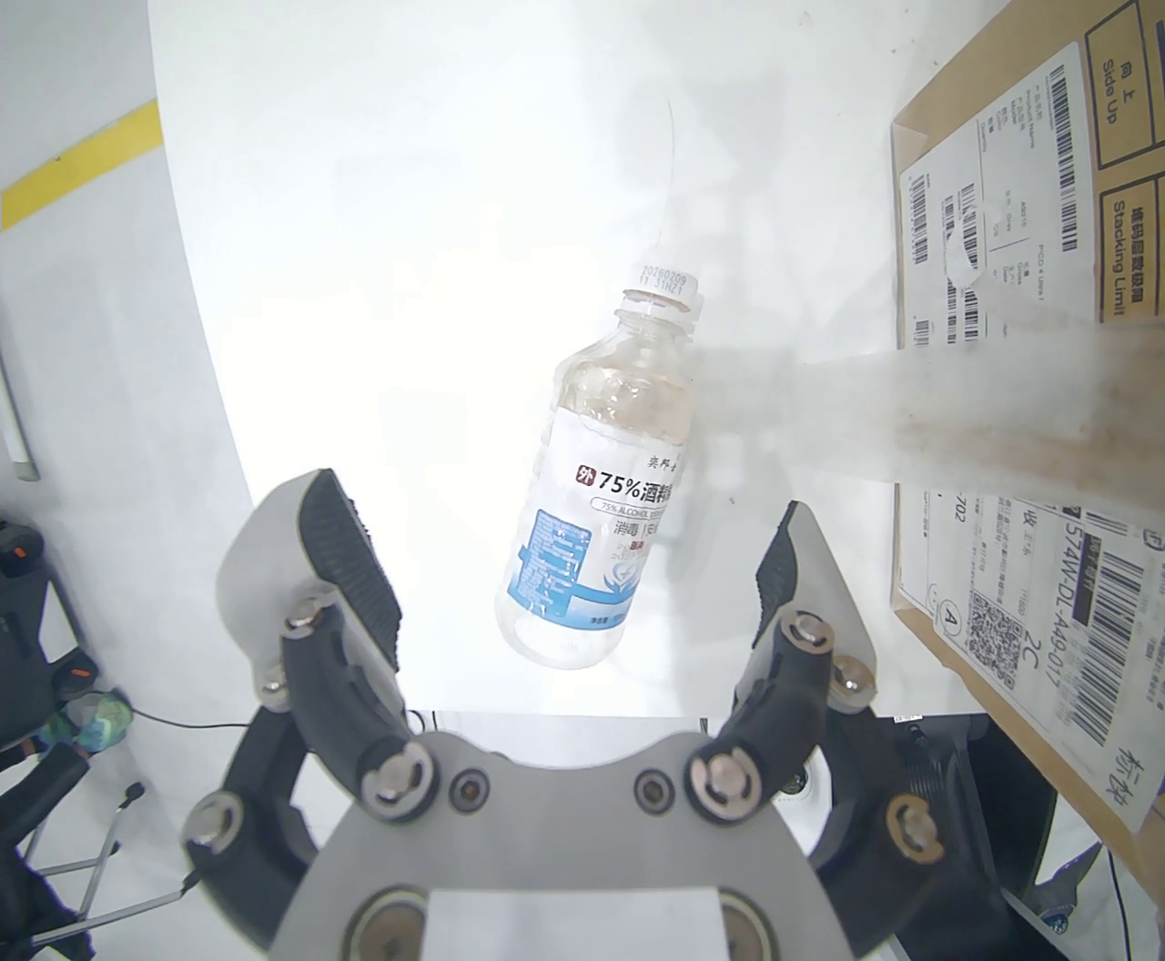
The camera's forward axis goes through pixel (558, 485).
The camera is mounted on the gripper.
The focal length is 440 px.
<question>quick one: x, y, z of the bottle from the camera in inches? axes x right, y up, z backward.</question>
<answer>(0.6, 0.4, -6.7)</answer>
